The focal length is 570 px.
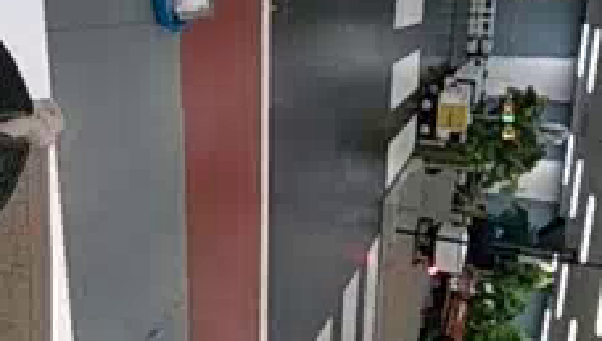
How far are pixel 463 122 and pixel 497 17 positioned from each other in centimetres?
476.2

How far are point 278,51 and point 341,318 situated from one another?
304.2 cm

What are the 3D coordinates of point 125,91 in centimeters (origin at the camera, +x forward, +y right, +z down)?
(194.3, -62.0, -27.9)

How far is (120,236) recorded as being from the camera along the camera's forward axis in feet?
6.671

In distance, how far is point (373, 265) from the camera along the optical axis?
664.3 cm

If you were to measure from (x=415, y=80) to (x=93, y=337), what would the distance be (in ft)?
22.284

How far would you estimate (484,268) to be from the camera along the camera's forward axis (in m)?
11.245

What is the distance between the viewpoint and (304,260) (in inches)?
166.77

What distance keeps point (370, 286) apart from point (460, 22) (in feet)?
23.367

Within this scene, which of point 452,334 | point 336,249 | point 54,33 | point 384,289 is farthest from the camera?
point 452,334

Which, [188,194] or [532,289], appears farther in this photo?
[532,289]

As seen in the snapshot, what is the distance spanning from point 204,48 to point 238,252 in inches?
45.77

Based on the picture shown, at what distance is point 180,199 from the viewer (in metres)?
2.415

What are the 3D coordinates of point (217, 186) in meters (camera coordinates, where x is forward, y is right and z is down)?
(2.751, -0.407, 0.075)

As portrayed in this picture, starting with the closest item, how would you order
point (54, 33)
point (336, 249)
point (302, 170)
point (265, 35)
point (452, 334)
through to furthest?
point (54, 33) < point (265, 35) < point (302, 170) < point (336, 249) < point (452, 334)

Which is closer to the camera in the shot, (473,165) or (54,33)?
(54,33)

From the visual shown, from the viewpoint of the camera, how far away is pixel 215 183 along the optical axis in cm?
270.8

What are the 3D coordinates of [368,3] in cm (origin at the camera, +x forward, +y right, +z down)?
(513.0, 58.6, -148.7)

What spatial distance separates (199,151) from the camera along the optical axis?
253.0 centimetres

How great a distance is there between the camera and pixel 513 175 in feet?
30.053

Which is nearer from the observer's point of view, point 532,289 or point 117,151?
point 117,151

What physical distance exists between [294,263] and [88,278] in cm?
224.4

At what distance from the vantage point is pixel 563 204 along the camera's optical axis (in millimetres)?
11146
